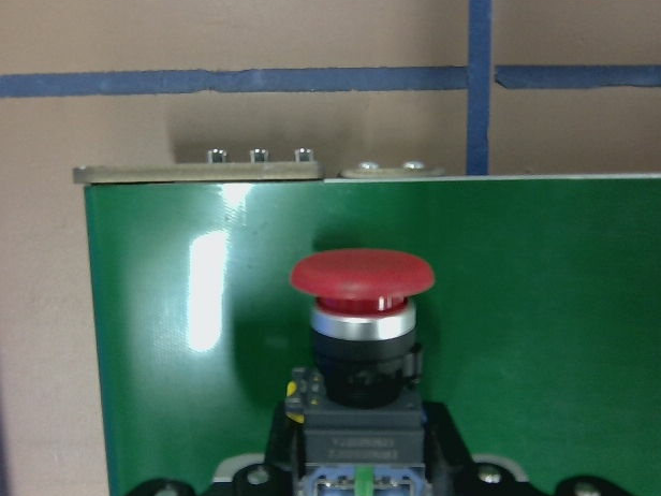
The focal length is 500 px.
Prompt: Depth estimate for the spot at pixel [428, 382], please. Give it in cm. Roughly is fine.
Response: It's 17 centimetres away.

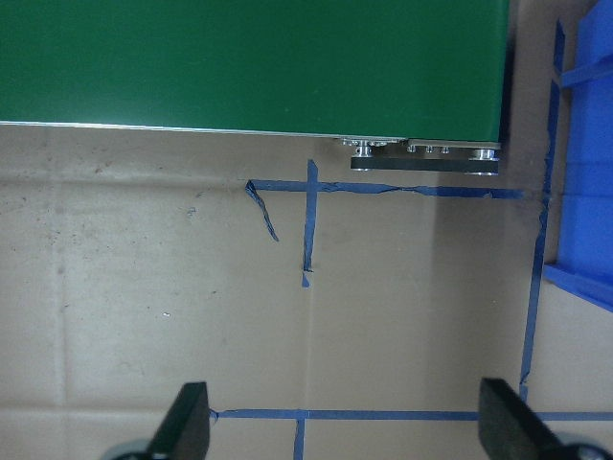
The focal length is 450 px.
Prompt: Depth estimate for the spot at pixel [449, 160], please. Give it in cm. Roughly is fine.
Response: It's 38 centimetres away.

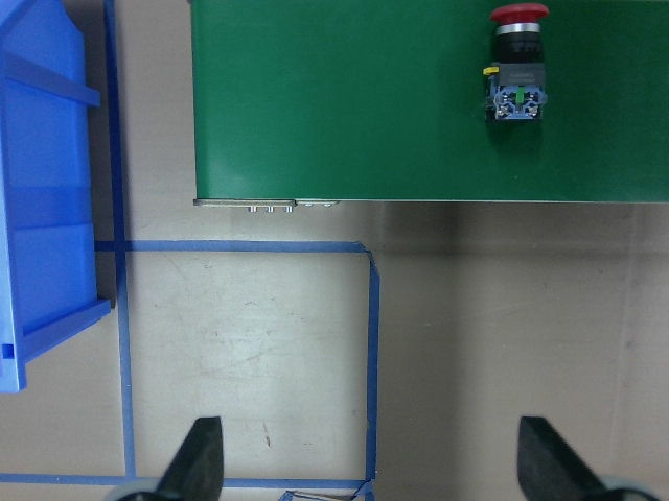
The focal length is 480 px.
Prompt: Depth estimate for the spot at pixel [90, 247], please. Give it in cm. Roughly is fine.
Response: It's 44 centimetres away.

